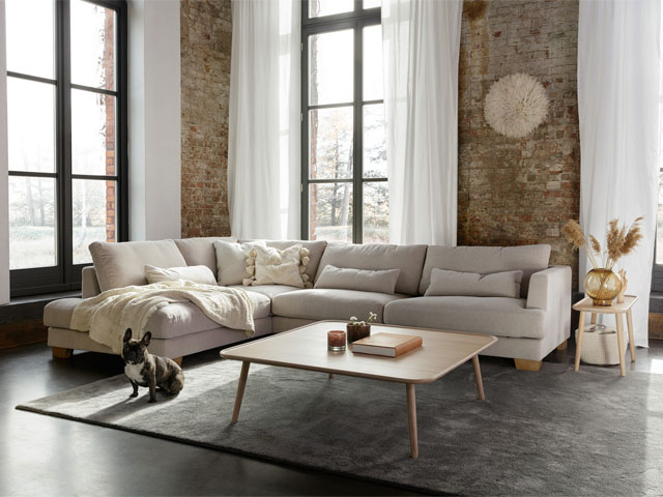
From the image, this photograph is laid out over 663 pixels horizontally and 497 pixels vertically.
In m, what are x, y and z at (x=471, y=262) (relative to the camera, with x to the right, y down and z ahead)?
(1.16, 0.12, 5.53)

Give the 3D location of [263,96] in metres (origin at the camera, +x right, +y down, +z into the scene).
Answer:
(-0.74, -1.66, 7.32)

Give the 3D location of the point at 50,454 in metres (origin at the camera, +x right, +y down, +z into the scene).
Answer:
(-1.30, 0.95, 3.09)

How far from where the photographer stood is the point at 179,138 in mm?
6945

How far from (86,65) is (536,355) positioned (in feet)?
15.9

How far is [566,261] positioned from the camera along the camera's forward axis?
19.6ft

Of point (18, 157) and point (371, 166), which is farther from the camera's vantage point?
point (371, 166)

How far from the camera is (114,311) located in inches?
184

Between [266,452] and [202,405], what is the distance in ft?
2.83

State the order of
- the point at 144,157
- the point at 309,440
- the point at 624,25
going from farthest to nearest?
1. the point at 144,157
2. the point at 624,25
3. the point at 309,440

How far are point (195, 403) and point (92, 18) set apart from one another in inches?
171

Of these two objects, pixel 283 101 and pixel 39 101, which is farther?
pixel 283 101

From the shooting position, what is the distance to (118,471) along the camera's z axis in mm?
2883

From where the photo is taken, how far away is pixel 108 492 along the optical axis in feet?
8.74

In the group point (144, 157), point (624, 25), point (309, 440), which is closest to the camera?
point (309, 440)

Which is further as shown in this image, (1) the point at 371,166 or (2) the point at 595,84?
(1) the point at 371,166

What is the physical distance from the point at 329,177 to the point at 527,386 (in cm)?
370

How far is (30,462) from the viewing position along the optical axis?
2977 millimetres

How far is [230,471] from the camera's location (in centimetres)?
289

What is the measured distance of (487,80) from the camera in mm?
6277

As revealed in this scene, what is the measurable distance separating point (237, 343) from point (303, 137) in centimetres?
284

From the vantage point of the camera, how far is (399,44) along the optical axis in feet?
21.4

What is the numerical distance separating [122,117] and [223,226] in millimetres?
1615
